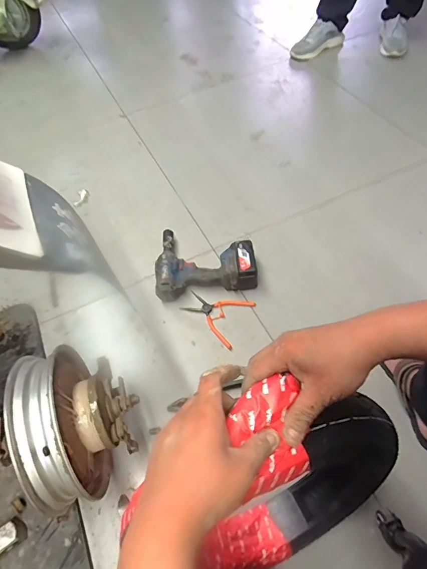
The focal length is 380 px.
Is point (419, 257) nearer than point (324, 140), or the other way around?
point (419, 257)

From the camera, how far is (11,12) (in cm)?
195.8

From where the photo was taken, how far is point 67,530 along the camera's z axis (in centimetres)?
68.4

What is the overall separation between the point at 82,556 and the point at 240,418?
1.766ft

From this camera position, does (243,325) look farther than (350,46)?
No

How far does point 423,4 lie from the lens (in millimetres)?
1714

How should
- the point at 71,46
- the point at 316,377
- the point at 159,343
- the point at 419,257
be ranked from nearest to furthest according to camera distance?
the point at 316,377 → the point at 159,343 → the point at 419,257 → the point at 71,46

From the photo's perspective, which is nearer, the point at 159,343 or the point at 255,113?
the point at 159,343

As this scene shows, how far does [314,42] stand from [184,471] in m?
2.081

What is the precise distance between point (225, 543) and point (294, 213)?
0.890 m

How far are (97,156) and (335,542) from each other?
138.9 centimetres

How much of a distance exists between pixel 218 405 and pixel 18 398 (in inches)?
15.74

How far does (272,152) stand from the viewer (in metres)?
1.321

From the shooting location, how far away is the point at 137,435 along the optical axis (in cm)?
79.1

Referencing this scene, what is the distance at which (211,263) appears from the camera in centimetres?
105.1

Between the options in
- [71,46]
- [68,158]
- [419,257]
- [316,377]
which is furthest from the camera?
[71,46]

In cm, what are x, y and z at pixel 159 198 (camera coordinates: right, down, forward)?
(-17.7, -28.4, 123.4)

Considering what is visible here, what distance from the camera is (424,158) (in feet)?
4.471

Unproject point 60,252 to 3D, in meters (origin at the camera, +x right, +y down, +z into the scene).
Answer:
(-0.222, -0.047, 0.546)

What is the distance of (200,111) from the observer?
1608mm

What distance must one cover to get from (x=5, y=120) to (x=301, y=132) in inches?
54.27

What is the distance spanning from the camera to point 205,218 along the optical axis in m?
1.166

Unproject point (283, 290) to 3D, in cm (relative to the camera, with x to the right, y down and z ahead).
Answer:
(18.2, 1.5, 98.0)
